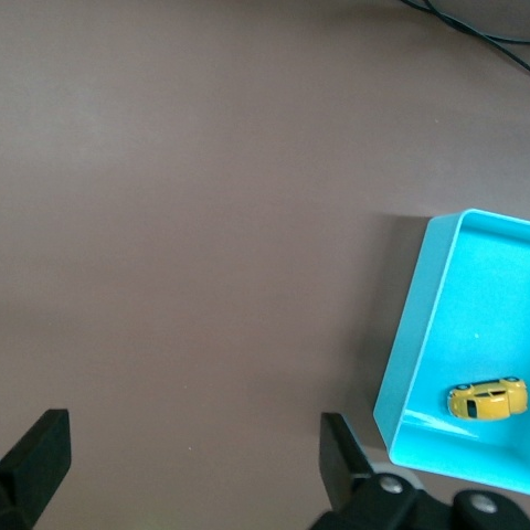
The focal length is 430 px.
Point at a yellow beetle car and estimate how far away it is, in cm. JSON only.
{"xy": [488, 401], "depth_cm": 57.8}
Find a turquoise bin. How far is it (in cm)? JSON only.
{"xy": [420, 332], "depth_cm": 49.0}
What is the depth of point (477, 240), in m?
0.581
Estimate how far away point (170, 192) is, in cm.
58.8
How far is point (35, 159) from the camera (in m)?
0.588
